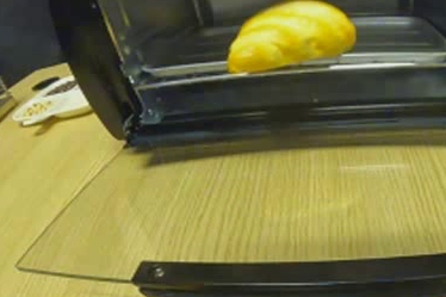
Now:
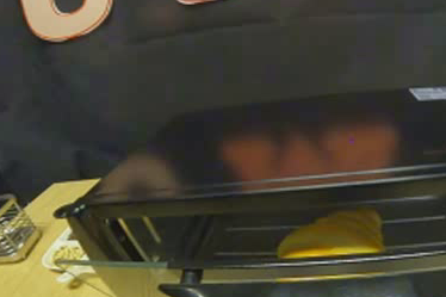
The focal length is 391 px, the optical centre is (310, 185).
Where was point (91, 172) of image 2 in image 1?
[73, 70]
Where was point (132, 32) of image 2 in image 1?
out of view
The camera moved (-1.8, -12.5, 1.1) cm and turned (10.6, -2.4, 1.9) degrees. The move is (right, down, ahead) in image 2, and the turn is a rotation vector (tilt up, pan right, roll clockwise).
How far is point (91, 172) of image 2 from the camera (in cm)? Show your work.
Same point in image 1: (73, 70)
Lens distortion: too large to triangulate
Depth ≈ 93.9 cm
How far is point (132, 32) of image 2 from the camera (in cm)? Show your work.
Same point in image 1: out of view, so can't triangulate
Depth ≈ 72.2 cm
